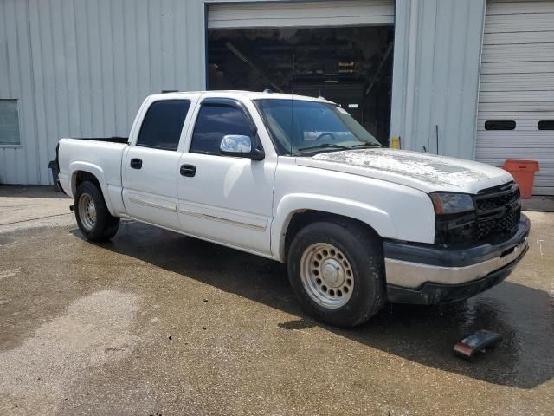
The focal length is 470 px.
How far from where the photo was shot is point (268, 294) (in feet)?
14.8

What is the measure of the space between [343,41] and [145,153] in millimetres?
11661

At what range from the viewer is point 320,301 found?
3.78 meters

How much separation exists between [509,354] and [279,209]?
6.58ft

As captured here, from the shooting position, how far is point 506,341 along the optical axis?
354cm

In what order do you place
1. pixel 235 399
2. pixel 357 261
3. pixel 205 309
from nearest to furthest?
pixel 235 399, pixel 357 261, pixel 205 309

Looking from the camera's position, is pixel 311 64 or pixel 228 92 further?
pixel 311 64

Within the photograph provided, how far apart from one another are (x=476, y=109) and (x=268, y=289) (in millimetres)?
7508

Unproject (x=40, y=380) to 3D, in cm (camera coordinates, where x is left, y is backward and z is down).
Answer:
(149, -294, 109)

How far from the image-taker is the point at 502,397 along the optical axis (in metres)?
2.78

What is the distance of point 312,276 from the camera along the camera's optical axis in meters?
3.84

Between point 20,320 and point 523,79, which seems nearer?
point 20,320

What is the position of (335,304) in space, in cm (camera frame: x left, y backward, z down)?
(-46, -368, 76)

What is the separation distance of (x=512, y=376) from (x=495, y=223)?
3.63 feet

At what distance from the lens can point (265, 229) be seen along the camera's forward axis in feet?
13.3

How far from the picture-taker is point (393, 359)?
3.25 m

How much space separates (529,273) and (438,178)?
267 cm

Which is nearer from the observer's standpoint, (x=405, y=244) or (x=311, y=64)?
(x=405, y=244)

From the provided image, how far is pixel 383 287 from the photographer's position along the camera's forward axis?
11.3ft

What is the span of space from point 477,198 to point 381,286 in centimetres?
92

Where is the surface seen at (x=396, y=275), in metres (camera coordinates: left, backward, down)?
(-0.83, -3.26, 0.47)

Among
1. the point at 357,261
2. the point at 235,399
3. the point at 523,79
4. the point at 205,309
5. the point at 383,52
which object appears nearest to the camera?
the point at 235,399

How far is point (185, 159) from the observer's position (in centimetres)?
469
